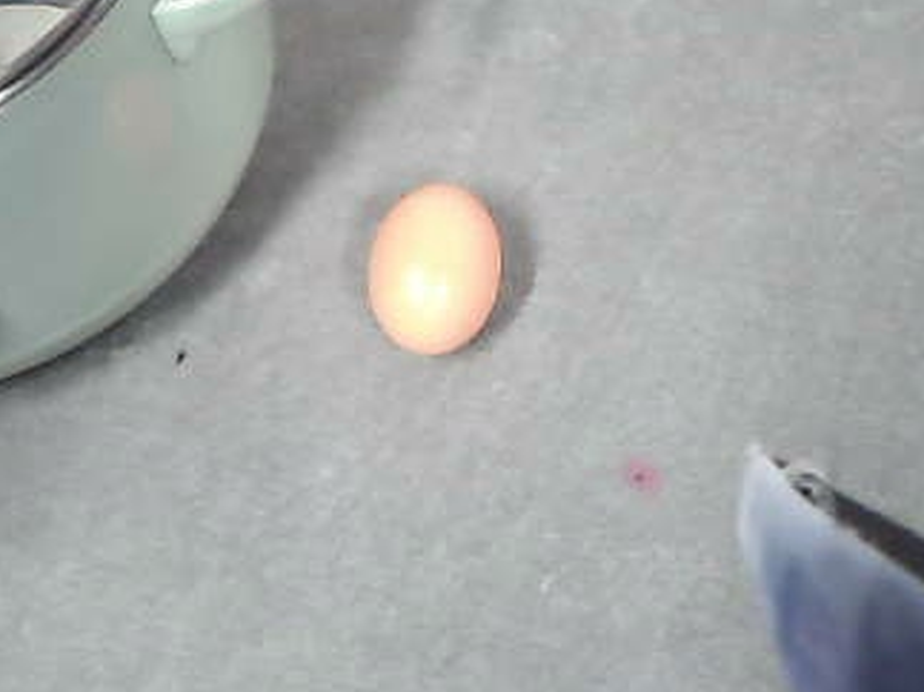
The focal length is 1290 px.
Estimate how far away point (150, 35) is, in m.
0.372
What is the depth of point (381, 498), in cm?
40.6
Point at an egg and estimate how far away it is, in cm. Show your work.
Location: (433, 270)
Opposite edges: (434, 184), (434, 353)
Apparent size = 353 - 184 = 169 px
Actual size: about 5.6 cm
Distance = focal length * actual size / apparent size = 1290 * 5.6 / 169 = 42.7 cm
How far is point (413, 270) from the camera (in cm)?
40.7
